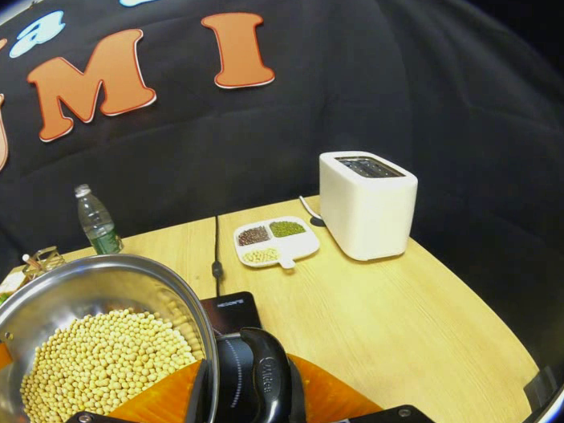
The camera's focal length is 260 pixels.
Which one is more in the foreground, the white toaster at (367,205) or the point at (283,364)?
the point at (283,364)
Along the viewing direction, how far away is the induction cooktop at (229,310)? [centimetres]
29.5 centimetres
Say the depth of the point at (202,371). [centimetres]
10.0 centimetres
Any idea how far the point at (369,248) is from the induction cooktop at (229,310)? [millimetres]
240 millimetres
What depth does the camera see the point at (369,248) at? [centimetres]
39.3 centimetres
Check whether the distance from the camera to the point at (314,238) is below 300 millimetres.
no
